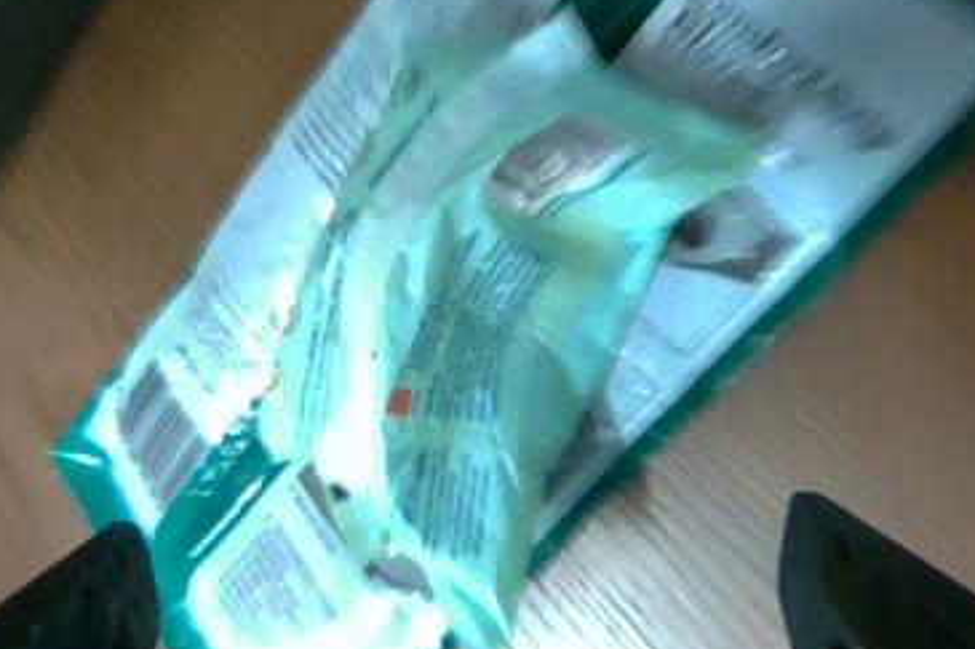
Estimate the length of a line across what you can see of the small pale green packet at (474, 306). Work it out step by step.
True span ≈ 7.0 cm
Endpoints: (326, 229), (606, 374)
Span in pixels = sqrt((606 - 326)^2 + (374 - 229)^2) = 315 px
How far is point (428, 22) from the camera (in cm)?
21.9
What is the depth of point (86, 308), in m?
0.298
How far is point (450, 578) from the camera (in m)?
0.176
